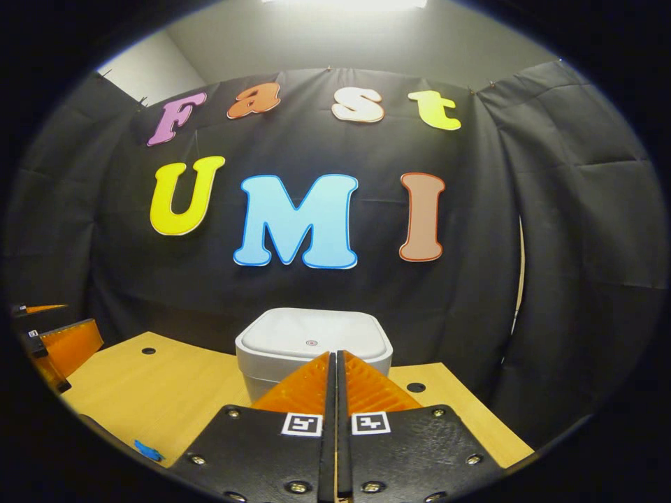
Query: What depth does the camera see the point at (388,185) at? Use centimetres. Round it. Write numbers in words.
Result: Sixty-two centimetres
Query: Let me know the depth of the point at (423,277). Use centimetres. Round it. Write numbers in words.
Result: Sixty-six centimetres
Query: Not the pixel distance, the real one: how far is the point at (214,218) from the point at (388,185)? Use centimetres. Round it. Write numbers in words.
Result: Fifty-four centimetres
